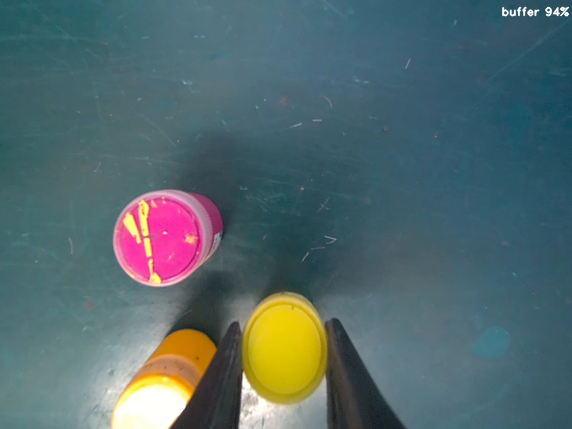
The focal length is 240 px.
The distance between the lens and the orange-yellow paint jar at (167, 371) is 0.095 m.
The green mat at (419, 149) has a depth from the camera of 0.130 m.
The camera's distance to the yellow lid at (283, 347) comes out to 0.091 m.
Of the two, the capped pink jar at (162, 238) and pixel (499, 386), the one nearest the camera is the capped pink jar at (162, 238).
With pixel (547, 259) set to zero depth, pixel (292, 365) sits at -0.046 m.
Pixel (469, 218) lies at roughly 0.133 m from the camera.
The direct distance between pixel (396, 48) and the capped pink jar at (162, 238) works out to 0.146 m.
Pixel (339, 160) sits 0.128 m from the camera.
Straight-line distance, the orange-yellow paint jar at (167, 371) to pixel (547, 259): 0.196 m.
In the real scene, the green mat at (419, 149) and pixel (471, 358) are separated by 0.108 m, point to point.
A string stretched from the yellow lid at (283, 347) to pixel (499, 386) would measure 0.131 m.
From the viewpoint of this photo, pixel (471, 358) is 0.135 m away.
